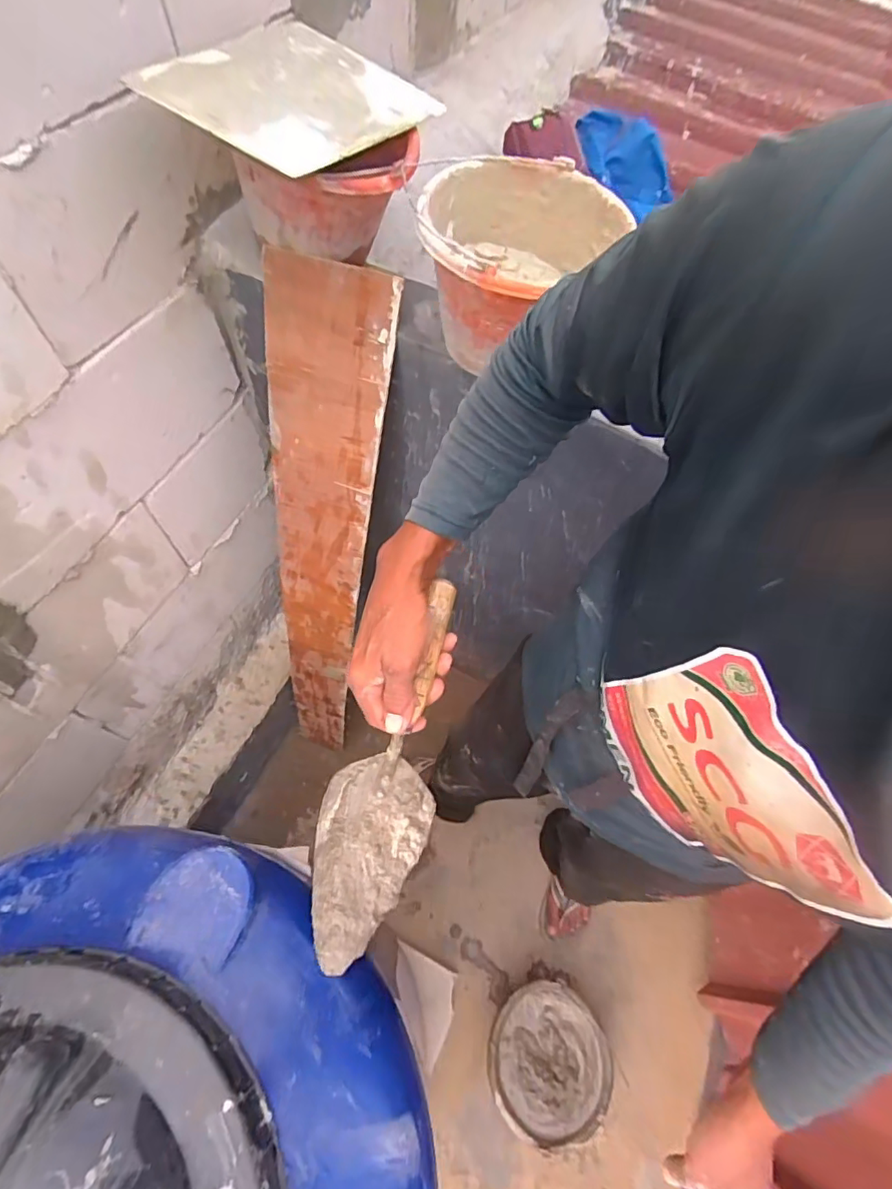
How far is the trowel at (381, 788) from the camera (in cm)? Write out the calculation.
Opposite edges: (453, 584), (324, 975)
Actual size ≈ 34.6 cm
Apparent size = √((453 - 324)² + (975 - 584)²) = 412 px
Focal length ≈ 540 px
Depth = focal length · actual size / apparent size = 540 · 34.6 / 412 = 45.3 cm
